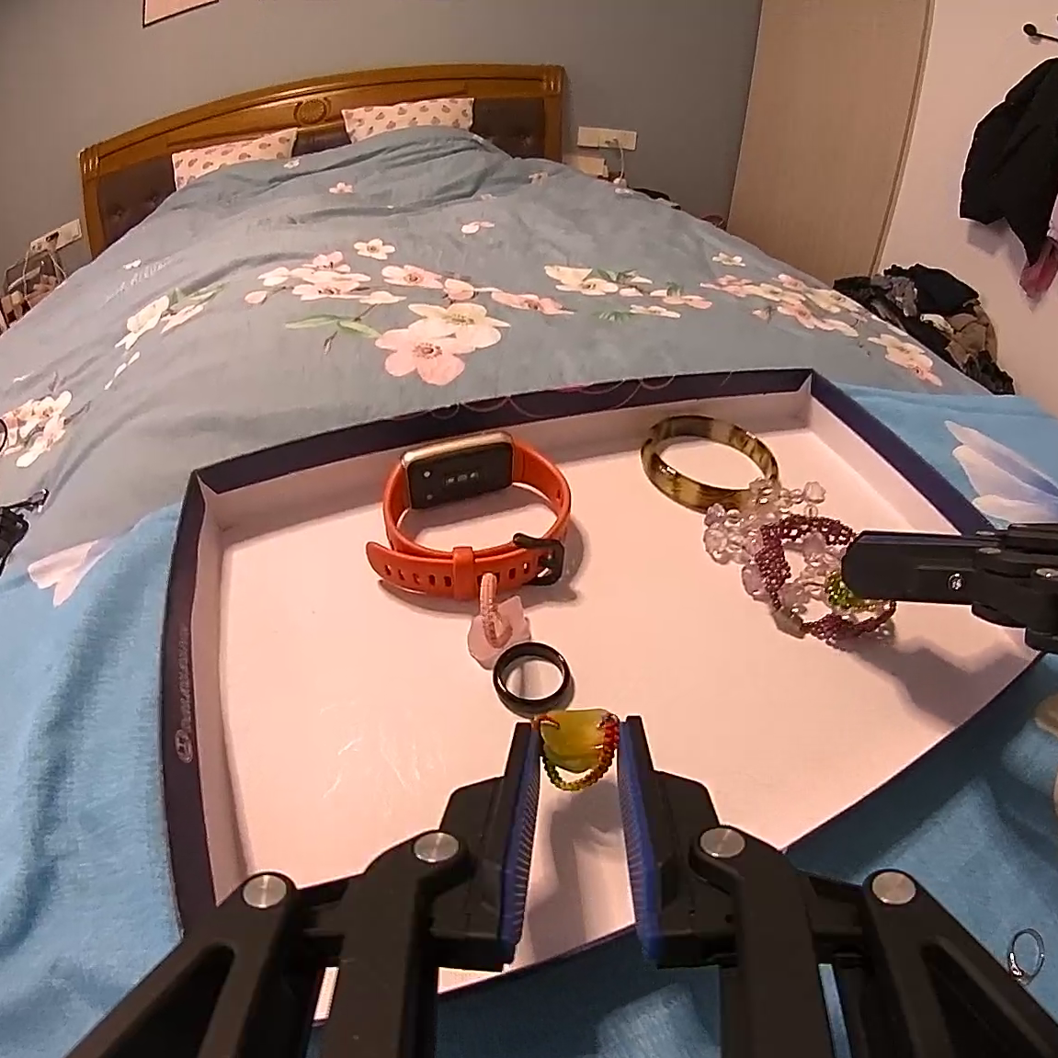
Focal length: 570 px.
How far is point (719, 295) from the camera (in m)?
0.688
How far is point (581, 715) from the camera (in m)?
0.127
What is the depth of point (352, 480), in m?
0.203
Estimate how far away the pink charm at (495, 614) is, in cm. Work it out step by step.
Physical size ~ 1.9 cm
Edges: (468, 635), (518, 598)
Size in pixels = sqrt((518 - 468)**2 + (635 - 598)**2) = 62 px
Distance from the camera = focal length * physical size / size in pixels = 570 * 1.9 / 62 = 17.5 cm
